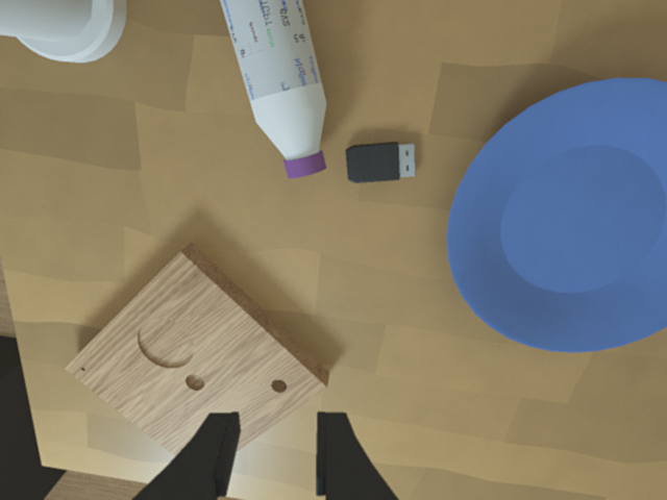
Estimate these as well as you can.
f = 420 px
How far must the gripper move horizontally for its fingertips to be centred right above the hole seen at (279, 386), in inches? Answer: 7.9 inches.
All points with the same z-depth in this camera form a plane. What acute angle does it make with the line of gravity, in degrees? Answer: 68 degrees.
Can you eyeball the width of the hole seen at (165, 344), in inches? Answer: 2.1 inches.
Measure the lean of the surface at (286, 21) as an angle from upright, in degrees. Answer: 52 degrees.
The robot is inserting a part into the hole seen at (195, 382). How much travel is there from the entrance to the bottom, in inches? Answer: 0.3 inches.
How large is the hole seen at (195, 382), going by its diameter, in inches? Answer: 0.7 inches.
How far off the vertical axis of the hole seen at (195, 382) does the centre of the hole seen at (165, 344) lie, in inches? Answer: 1.9 inches.
